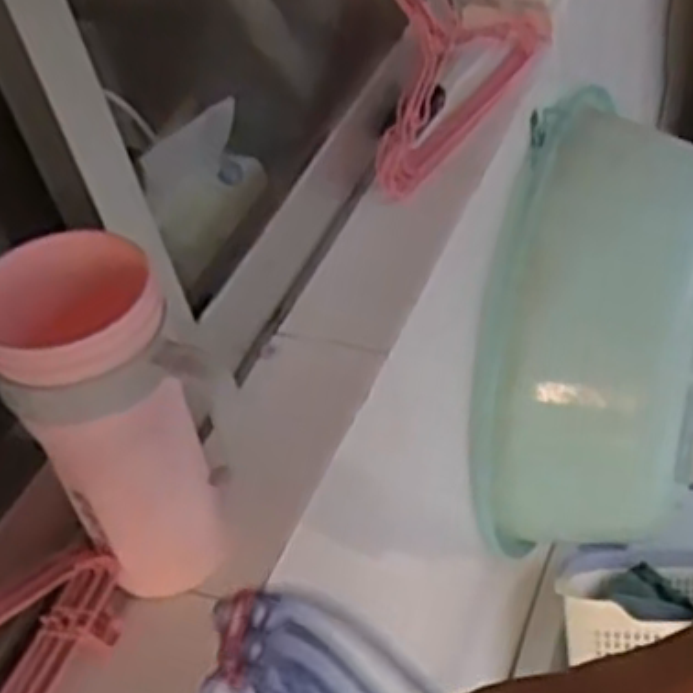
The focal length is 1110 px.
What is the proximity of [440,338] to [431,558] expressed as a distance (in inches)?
12.26

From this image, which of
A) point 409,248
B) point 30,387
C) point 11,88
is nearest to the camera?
point 30,387

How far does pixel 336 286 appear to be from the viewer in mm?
1072

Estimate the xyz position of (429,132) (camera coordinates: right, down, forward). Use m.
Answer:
(0.082, -0.208, 1.086)

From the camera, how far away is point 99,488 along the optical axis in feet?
2.388

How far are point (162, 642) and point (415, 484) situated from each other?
65.2 cm

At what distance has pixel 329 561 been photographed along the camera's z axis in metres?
1.458

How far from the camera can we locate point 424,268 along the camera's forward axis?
1082 millimetres

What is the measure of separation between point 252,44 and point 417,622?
77.3cm

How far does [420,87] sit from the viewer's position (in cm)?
116.1

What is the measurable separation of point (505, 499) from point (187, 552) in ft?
1.898

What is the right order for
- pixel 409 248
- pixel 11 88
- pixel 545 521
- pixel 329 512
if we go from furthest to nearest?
pixel 329 512 → pixel 545 521 → pixel 409 248 → pixel 11 88

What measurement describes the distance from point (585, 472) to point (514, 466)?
88 millimetres

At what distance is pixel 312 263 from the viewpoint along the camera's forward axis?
1065 mm

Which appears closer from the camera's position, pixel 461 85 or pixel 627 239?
pixel 461 85

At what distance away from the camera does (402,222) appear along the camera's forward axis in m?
1.087

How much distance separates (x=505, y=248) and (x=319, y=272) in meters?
0.305

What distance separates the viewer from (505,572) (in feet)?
4.766

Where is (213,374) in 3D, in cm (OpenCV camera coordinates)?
(-7.5, 1.6, 65.0)

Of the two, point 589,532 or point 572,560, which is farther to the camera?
point 572,560

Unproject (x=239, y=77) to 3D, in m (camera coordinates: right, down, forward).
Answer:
(-0.109, -0.278, 1.180)

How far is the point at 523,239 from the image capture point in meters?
1.283

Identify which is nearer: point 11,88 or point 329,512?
point 11,88
